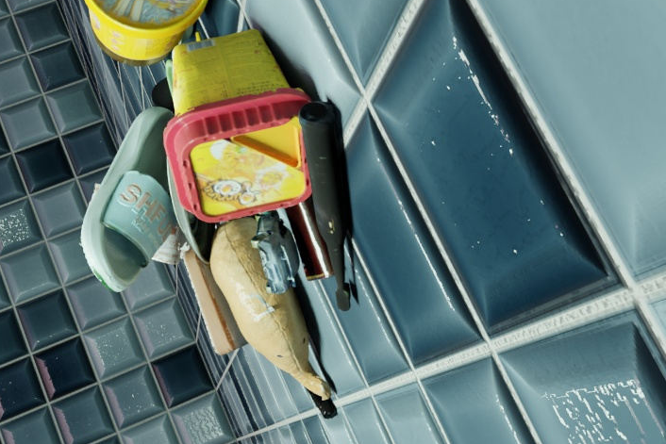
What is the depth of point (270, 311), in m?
0.920
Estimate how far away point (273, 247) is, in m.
0.785
